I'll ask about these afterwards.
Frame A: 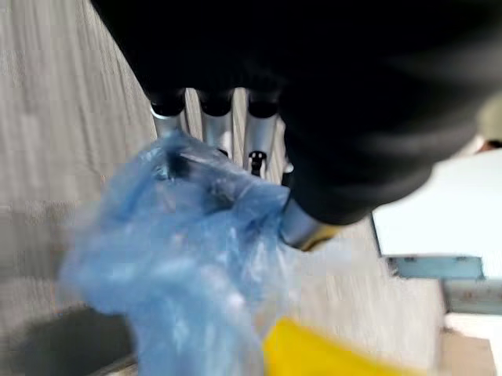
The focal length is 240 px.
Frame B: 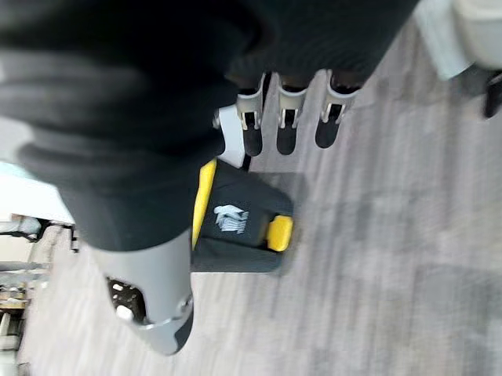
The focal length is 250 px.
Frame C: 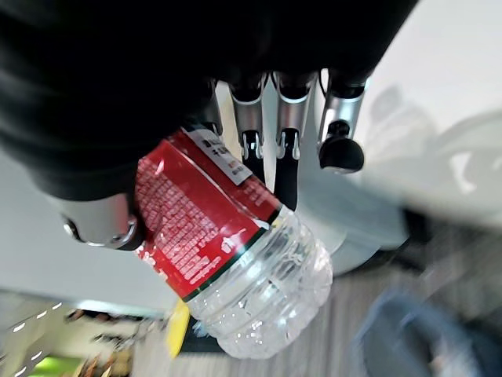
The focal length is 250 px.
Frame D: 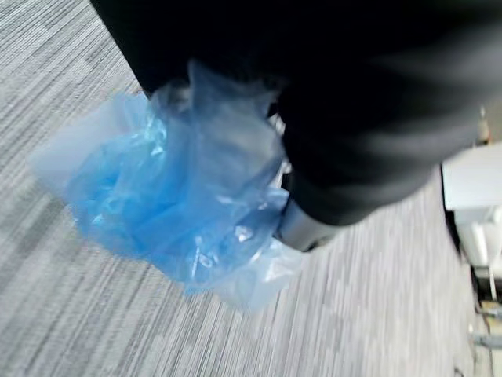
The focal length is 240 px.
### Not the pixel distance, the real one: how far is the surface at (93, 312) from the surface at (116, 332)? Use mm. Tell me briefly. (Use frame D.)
About 71 millimeters, straight-line.

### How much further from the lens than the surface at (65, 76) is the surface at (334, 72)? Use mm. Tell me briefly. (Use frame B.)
By about 50 millimeters.

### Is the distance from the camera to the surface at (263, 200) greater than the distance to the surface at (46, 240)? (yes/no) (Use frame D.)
no

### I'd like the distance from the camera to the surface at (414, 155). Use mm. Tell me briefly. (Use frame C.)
257 millimeters from the camera.

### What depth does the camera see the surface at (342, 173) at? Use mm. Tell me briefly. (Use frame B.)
Maybe 754 millimeters.

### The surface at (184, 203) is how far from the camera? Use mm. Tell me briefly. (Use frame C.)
Approximately 102 millimeters.

